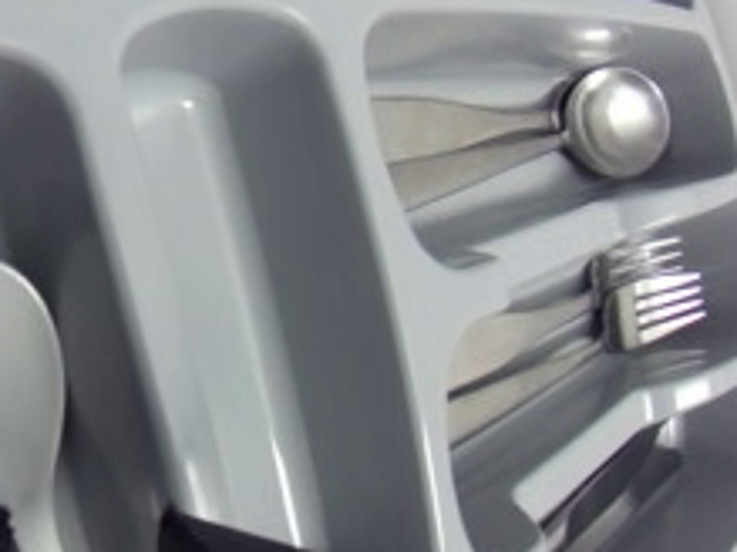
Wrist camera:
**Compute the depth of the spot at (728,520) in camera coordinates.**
Close to 11.0 inches.

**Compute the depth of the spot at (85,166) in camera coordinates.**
Close to 4.2 inches.

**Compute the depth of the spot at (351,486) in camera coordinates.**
Close to 6.1 inches.

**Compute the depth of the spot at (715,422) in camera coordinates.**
Close to 12.7 inches.

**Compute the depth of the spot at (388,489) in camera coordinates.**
Close to 5.9 inches.

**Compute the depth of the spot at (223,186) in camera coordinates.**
Close to 6.1 inches.

